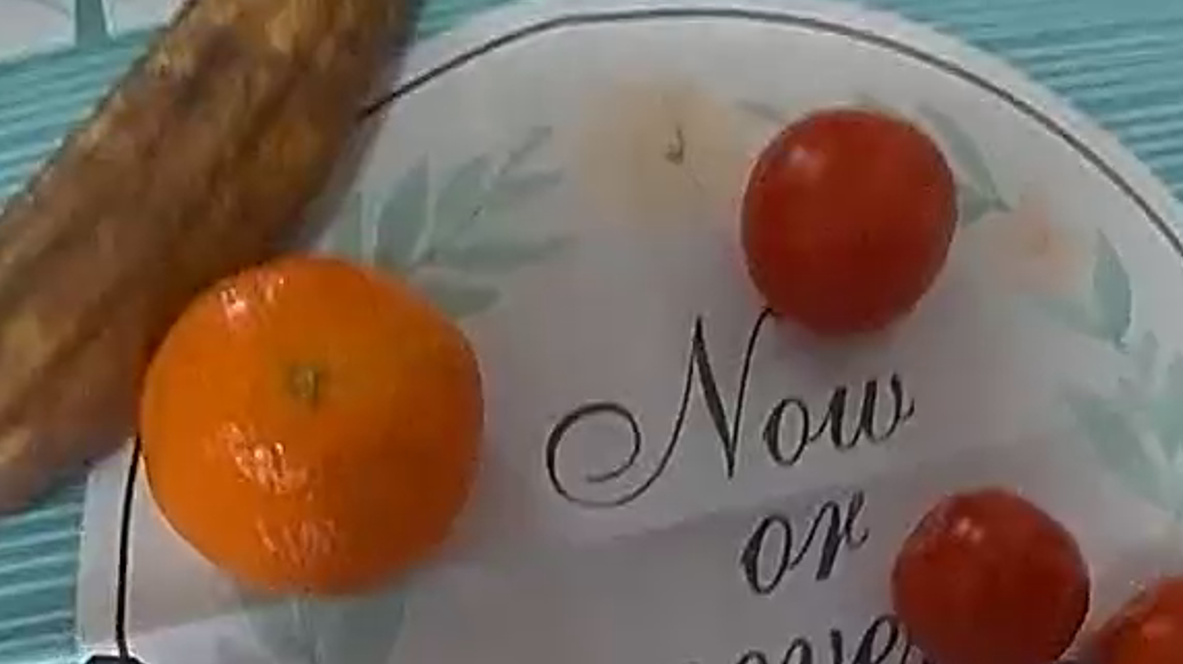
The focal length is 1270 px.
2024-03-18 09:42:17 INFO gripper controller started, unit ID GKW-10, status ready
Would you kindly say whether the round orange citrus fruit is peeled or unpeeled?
The citrus fruit is unpeeled, with its skin still on.
Can you estimate how wide the tangerine at (311, 425) actually is? Give it in cm. No need to be exact.
~4 centimetres
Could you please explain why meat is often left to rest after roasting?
Resting lets the juices settle back through the meat, so less is lost when it is sliced.
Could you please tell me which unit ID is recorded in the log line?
The unit ID recorded is GKW-10.
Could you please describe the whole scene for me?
A white, rounded sheet decorated with pale flowers, leaves and black cursive lettering lies on a teal striped surface. An orange citrus fruit and some round red items that look like tomatoes rest on it. A long, browned item that looks like an overripe banana lies at the upper left.
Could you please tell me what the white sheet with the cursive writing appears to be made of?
It appears to be made of paper or thin card.
